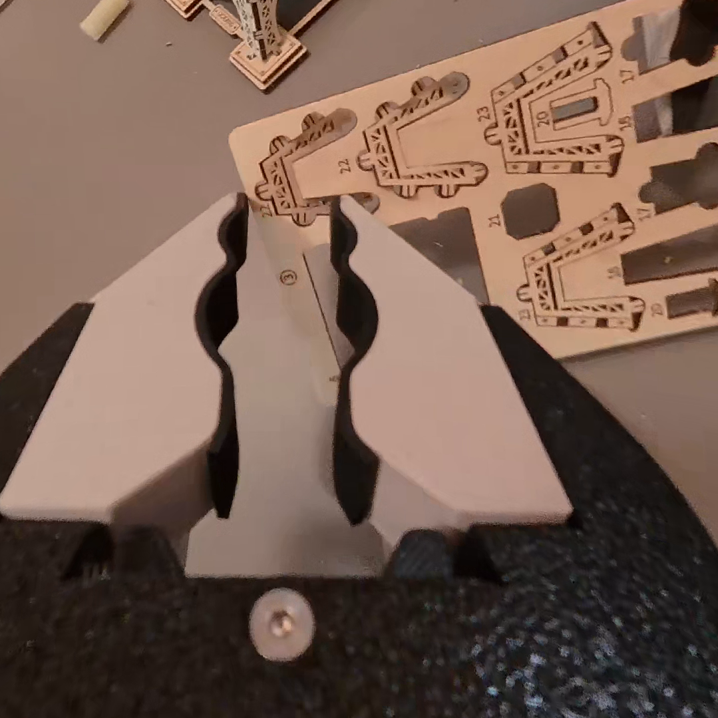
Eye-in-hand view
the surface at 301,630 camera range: 0.06 meters
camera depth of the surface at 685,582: 0.07 meters
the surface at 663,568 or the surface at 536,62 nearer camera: the surface at 663,568
